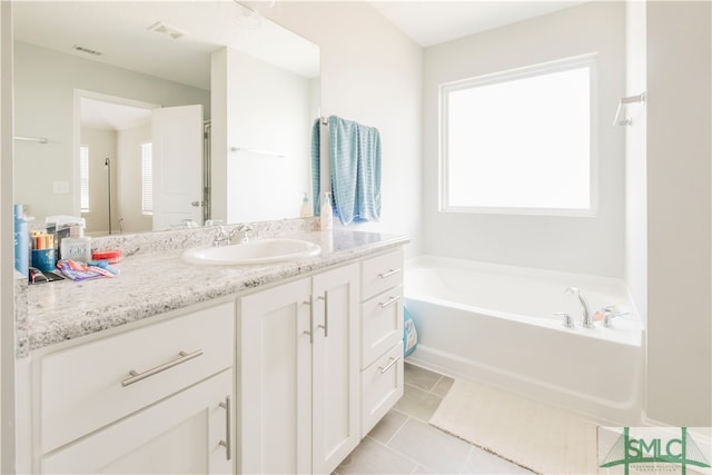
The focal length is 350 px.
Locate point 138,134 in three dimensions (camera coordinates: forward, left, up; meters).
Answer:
(1.25, 0.78, 0.37)

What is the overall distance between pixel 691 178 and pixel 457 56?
6.97 feet

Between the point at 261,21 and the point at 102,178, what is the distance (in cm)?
104

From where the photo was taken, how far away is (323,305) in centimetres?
117

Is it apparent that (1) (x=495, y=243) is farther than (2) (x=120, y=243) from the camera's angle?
Yes

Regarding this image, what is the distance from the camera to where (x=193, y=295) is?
766 millimetres

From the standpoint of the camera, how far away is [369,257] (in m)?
1.43

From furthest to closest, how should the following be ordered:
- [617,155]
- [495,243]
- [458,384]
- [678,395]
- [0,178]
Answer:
[495,243]
[617,155]
[458,384]
[678,395]
[0,178]

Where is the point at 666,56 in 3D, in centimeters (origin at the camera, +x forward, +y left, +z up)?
(145, -130, 76)

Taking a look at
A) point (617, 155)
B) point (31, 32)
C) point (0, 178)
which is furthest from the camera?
point (617, 155)

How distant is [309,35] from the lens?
76.9 inches

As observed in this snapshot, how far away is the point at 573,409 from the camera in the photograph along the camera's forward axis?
68.7 inches

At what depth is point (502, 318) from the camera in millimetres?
1952

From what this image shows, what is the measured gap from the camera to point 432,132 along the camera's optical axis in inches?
125

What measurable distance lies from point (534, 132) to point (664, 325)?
178 centimetres

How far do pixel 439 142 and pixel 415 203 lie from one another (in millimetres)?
587

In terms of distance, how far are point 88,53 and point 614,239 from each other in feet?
10.0

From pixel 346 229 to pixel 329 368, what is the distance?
3.62 ft

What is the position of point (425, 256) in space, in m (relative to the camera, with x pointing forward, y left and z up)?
(3.24, -0.65, -0.18)

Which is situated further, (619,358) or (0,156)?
(619,358)

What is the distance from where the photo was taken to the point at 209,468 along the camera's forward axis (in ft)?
2.72

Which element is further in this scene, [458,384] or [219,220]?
[458,384]

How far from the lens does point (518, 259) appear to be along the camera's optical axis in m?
2.80
